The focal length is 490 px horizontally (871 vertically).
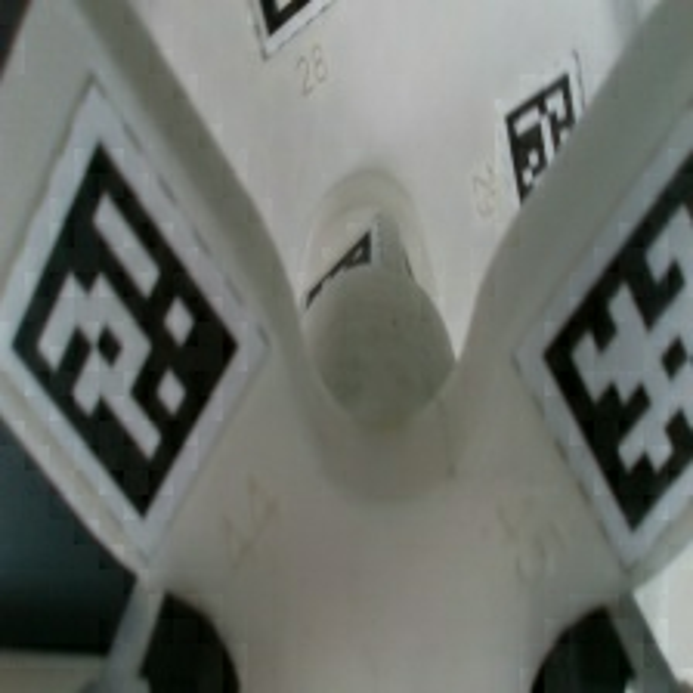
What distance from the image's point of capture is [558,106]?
0.158 meters

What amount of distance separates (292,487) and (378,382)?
2.4 centimetres

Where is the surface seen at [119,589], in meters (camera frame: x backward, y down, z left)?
(-0.206, 0.059, 0.097)

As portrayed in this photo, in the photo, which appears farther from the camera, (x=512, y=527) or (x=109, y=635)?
(x=109, y=635)

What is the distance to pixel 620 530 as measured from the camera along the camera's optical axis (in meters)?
0.064

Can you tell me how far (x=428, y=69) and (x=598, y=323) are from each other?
0.111m

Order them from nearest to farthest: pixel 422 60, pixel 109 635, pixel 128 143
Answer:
pixel 128 143
pixel 422 60
pixel 109 635

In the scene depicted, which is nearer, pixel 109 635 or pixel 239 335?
pixel 239 335

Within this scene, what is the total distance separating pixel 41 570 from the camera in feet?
0.670

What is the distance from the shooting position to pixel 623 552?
6.4 cm

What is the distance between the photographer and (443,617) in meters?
0.068

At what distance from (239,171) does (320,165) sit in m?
0.027

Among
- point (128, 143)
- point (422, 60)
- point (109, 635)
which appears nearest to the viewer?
point (128, 143)

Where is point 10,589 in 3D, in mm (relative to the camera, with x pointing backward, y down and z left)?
(-207, 59, 144)

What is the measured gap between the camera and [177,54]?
0.156 meters

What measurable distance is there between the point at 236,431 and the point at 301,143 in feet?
0.363

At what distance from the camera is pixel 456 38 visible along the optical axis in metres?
0.155

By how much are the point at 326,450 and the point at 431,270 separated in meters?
0.109

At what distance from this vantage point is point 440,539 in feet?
0.213

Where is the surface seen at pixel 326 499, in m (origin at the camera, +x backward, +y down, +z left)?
(-0.064, 0.012, 0.003)

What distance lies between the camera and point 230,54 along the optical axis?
0.515ft

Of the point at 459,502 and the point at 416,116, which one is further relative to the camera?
the point at 416,116
